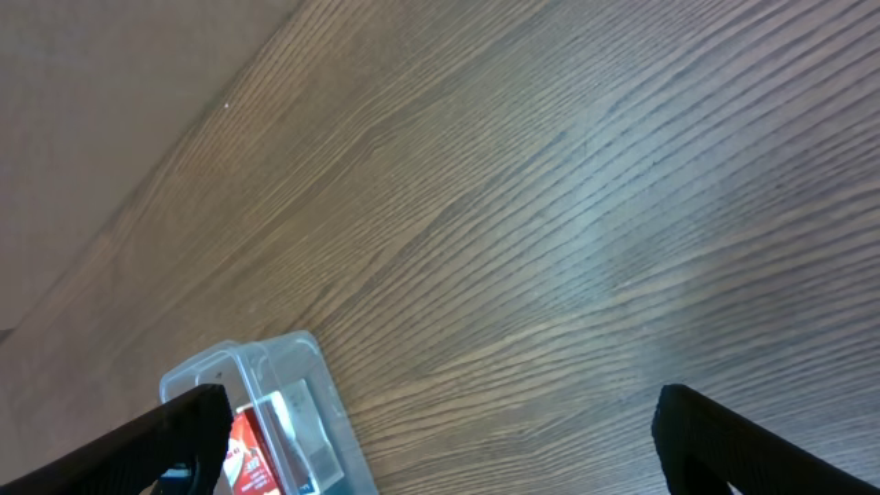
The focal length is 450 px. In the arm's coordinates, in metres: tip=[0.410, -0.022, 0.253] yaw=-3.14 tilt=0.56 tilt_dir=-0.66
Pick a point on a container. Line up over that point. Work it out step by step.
Container: at (272, 376)
Going straight down, the gripper lands at: (597, 264)
Error right in the picture ≈ -0.265 m
Error up in the picture ≈ -0.113 m
Picture right, in the arm's axes = (cos(yaw), sin(yaw)) = (cos(-3.14), sin(-3.14)) = (-1.000, -0.002)
Picture up, in the arm's axes = (-sin(yaw), cos(yaw)) = (0.002, -1.000)
Move = error right × picture right + error up × picture up = -0.265 × (-1.000, -0.002) + (-0.113) × (0.002, -1.000) = (0.265, 0.114) m
Target = tip + move = (0.410, -0.022) + (0.265, 0.114) = (0.675, 0.092) m
Distance to move = √(0.265² + 0.114²) = 0.288 m
Lined up before the move (within 0.02 m)? 0.288 ≥ 0.02, so no
